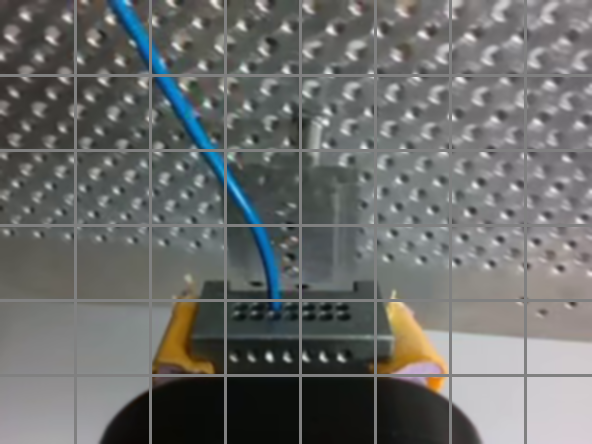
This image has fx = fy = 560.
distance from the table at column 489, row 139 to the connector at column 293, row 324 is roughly 0.198 metres
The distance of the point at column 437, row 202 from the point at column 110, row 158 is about 0.185 metres.
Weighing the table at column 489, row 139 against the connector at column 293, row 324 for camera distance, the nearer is the connector.
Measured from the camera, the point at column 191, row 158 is 0.305 metres away.
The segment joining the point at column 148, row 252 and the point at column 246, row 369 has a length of 0.249 metres.
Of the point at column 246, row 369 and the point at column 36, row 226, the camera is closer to the point at column 246, row 369.
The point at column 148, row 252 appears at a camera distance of 0.358 metres.
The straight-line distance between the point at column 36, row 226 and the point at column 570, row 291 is 0.338 metres.
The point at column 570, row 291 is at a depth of 0.351 metres.
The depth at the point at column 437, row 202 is 0.313 metres.
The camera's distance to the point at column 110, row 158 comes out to 0.313 metres.
